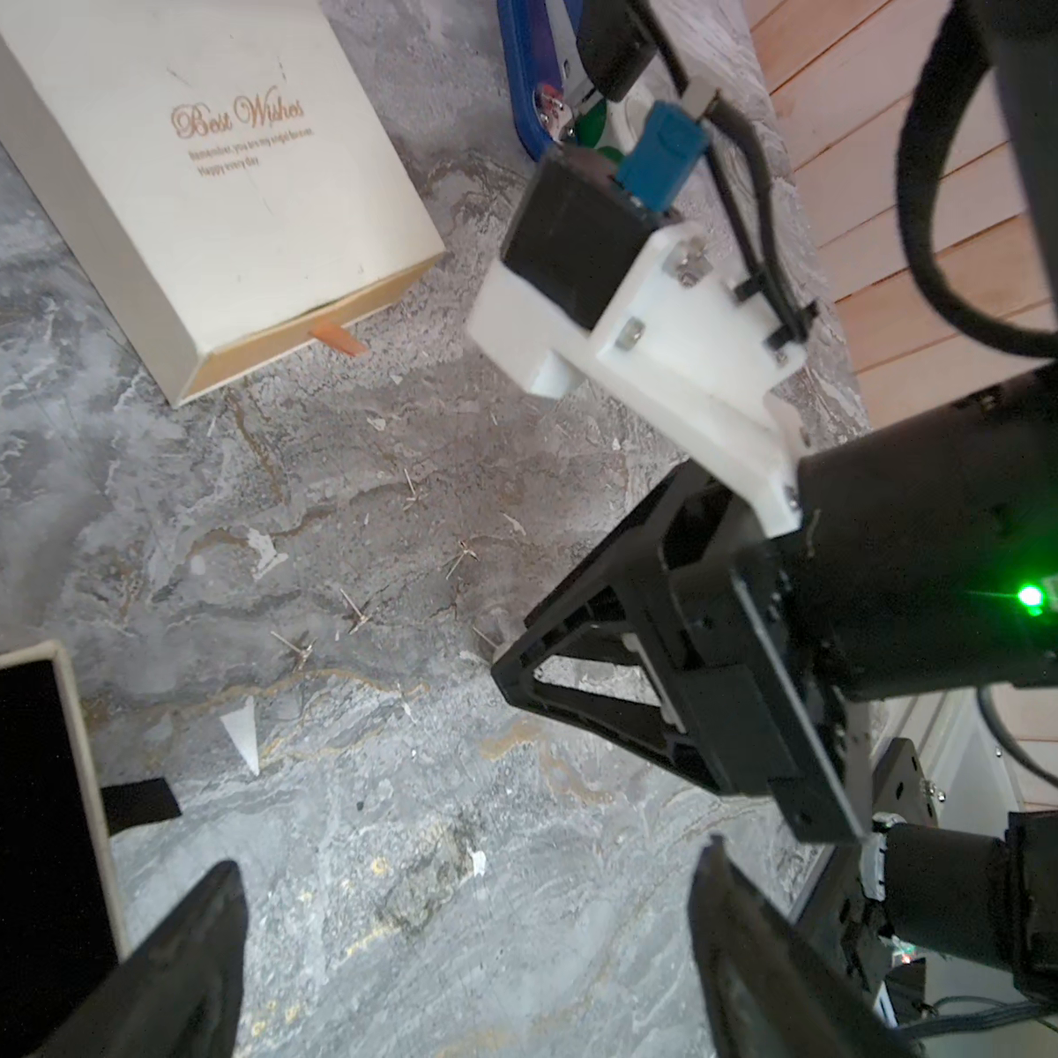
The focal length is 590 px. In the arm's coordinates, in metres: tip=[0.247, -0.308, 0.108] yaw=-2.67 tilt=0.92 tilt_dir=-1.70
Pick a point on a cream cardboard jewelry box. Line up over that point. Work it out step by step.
Cream cardboard jewelry box: pixel (187, 126)
Spot straight below the gripper: (276, 803)
Gap right in the image ≈ -0.047 m
Gap up in the image ≈ 0.154 m
Image right, in the arm's axes = (cos(yaw), sin(yaw)) = (cos(-2.67), sin(-2.67)) = (-0.891, -0.454)
Image up, in the arm's axes = (-sin(yaw), cos(yaw)) = (0.454, -0.891)
Move = gap right × image right + gap up × image up = -0.047 × (-0.891, -0.454) + 0.154 × (0.454, -0.891) = (0.112, -0.116) m
Goal = tip + move = (0.247, -0.308) + (0.112, -0.116) = (0.359, -0.424) m
Distance to move = √(0.112² + (-0.116)²) = 0.161 m
Lined up already (within 0.02 m)? 0.161 ≥ 0.02, so no
